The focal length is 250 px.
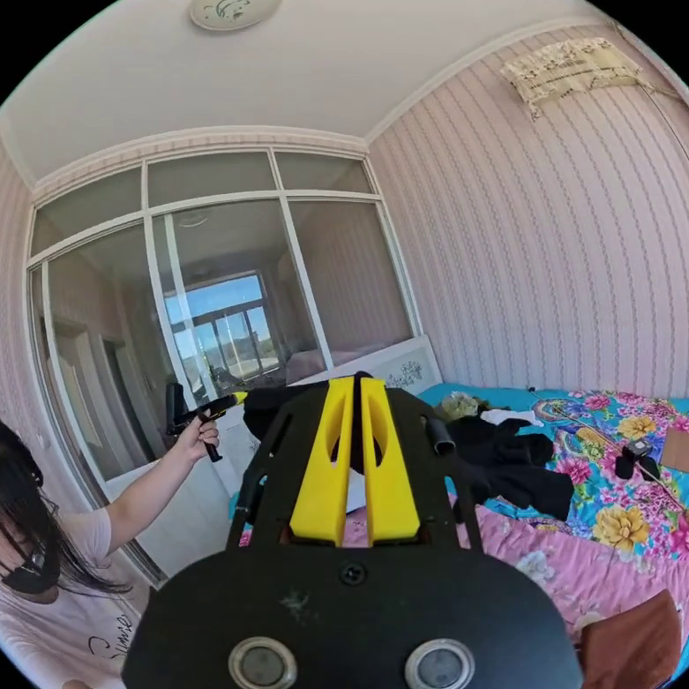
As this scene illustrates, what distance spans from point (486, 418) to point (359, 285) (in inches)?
51.60

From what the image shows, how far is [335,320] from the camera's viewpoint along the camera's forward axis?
1.824 metres

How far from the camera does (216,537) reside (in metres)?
1.190

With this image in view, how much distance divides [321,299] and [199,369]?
94.1 centimetres

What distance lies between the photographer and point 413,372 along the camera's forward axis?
6.181ft

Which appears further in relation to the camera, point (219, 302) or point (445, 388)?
point (445, 388)

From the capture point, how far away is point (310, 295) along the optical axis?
1.590 meters

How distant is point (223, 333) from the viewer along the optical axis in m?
1.421

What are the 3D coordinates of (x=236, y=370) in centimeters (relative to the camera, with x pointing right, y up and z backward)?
(-66.8, -15.0, -145.0)

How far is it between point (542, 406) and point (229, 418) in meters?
1.801

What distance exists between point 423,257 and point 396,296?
396 millimetres

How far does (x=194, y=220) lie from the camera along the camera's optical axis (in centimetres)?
129.5

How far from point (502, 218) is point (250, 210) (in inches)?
62.67

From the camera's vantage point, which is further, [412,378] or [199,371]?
[412,378]

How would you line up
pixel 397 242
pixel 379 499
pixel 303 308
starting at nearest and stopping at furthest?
pixel 379 499 < pixel 303 308 < pixel 397 242

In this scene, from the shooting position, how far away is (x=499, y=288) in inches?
55.62

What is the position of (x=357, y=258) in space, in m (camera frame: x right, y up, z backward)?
(0.100, 0.675, -1.910)

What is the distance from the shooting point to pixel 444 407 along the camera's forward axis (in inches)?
53.88

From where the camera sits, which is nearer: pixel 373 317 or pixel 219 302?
pixel 219 302

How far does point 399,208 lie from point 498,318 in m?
1.154

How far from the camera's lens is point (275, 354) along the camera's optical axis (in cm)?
160.1

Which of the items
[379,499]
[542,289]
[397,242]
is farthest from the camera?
[397,242]

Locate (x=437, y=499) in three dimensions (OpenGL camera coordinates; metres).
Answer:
(0.026, -0.043, -0.058)
